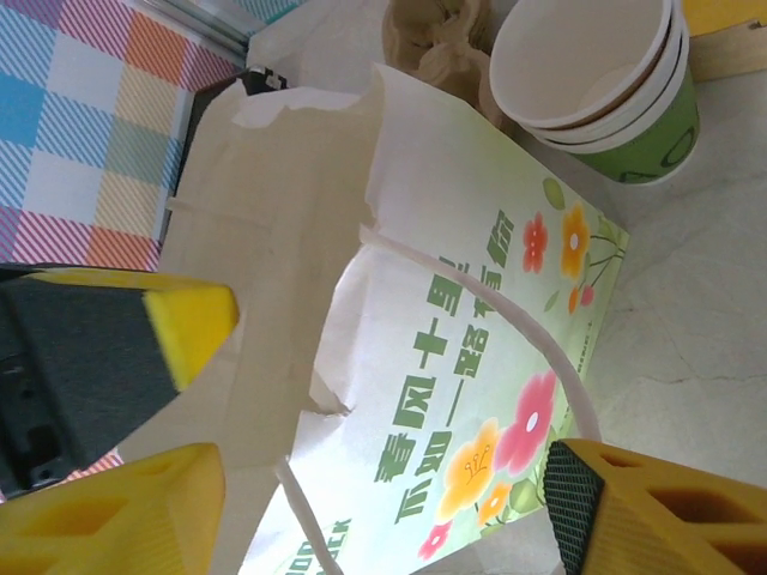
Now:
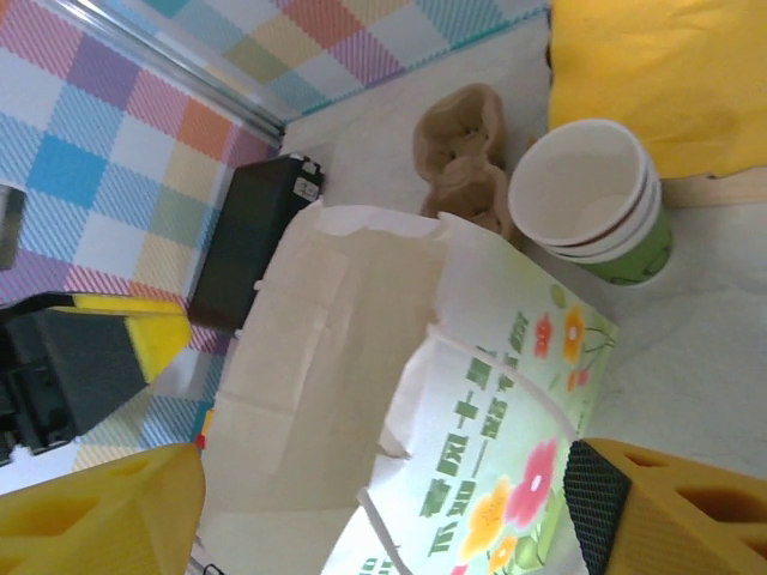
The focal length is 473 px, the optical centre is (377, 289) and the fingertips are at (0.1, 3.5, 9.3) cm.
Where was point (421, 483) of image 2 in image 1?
[370, 443]
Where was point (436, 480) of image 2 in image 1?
[395, 436]
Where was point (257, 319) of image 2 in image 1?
[175, 247]
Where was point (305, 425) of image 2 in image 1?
[251, 372]
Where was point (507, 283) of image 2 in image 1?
[481, 169]
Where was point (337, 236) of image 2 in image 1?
[258, 129]
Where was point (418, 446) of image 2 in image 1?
[360, 396]
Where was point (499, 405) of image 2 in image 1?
[477, 334]
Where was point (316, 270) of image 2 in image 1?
[239, 177]
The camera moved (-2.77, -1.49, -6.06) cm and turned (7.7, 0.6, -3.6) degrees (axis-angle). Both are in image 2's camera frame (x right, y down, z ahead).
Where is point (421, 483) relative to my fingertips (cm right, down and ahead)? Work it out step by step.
In image 1: (370, 443)
Lens distortion: small
Without the rotation = (370, 443) rotated by (-7.7, -0.6, 3.6) degrees = (352, 516)
Shift in x = 352 − 421 = -69 px
Pixels from centre = 352 − 377 = -25 px
Depth = (focal length × move right − pixels from centre × move ahead) / shift = (473 × (-2.77) − (-25) × (-6.06)) / (-69) = (-1310.21 − 151.5) / (-69) = -1461.71 / (-69) = 21.2 cm
Right of the camera = (x − centre x) × depth / focal length = (421 − 377) × 21.2 / 473 = 2.0 cm
Down from the camera = (y − centre y) × depth / focal length = (483 − 289) × 21.2 / 473 = 8.7 cm
Offset = (right, down, depth) − fingertips = (2.0, 8.7, 21.2) − (0.1, 3.5, 9.3) = (1.9, 5.2, 11.9) cm
Is that point where the fingertips would close? no
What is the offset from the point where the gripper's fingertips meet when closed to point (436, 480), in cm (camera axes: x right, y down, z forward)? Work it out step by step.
In image 1: (395, 436)
Lens distortion: small
Without the rotation = (395, 436) rotated by (-7.7, -0.6, 3.6) degrees = (379, 510)
Shift in x = 379 − 436 = -57 px
Pixels from centre = 379 − 377 = 2 px
Depth = (focal length × move right − pixels from centre × move ahead) / shift = (473 × (-2.77) − 2 × (-6.06)) / (-57) = (-1310.21 − (-12.12)) / (-57) = -1298.09 / (-57) = 22.8 cm
Right of the camera = (x − centre x) × depth / focal length = (436 − 377) × 22.8 / 473 = 2.8 cm
Down from the camera = (y − centre y) × depth / focal length = (480 − 289) × 22.8 / 473 = 9.2 cm
Offset = (right, down, depth) − fingertips = (2.8, 9.2, 22.8) − (0.1, 3.5, 9.3) = (2.7, 5.7, 13.5) cm
Is that point where the fingertips would close? no
